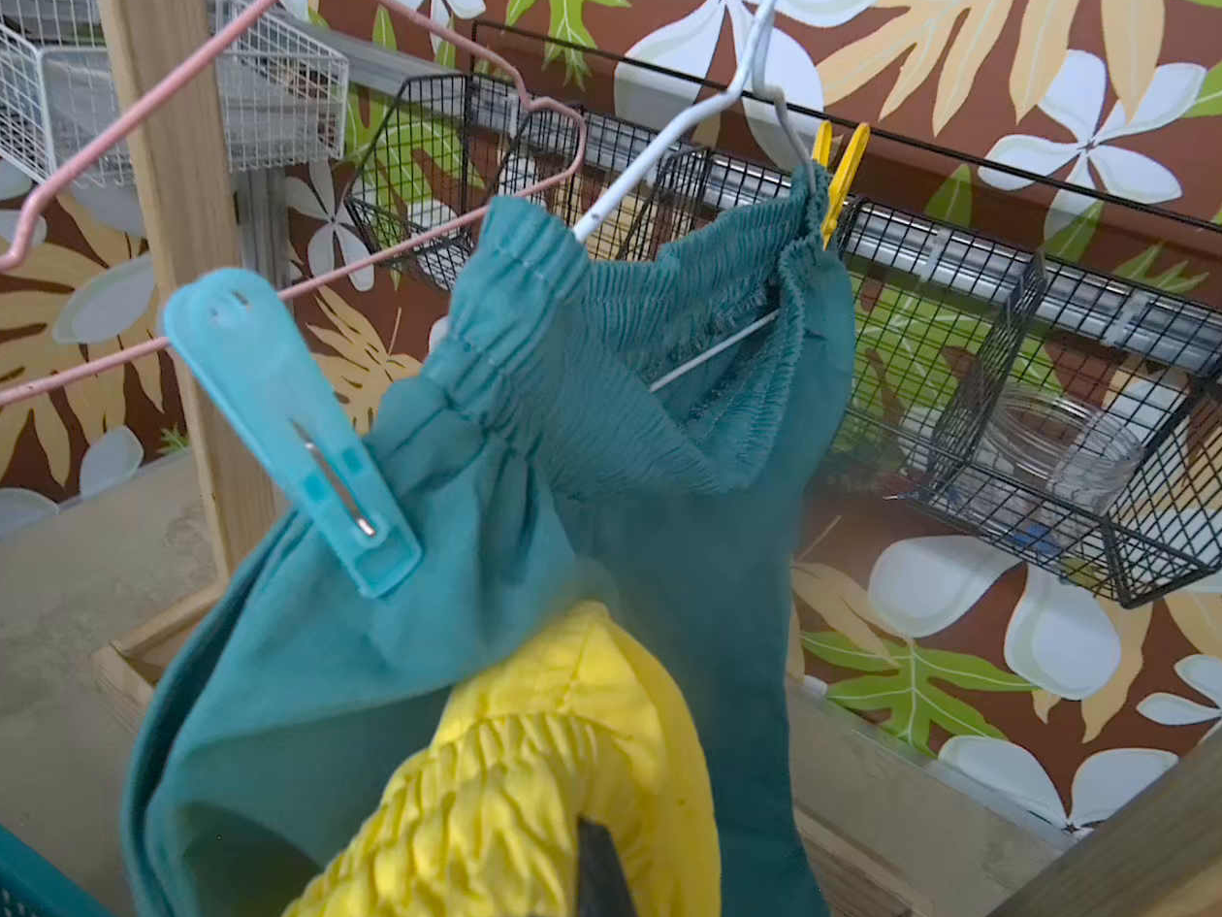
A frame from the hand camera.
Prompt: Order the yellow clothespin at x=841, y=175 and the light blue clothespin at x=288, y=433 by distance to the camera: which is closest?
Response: That would be the light blue clothespin.

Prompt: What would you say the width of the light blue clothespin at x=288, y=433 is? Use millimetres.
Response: The light blue clothespin at x=288, y=433: about 15 mm.

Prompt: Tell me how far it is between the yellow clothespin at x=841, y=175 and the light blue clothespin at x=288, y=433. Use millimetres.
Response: I get 308 mm.

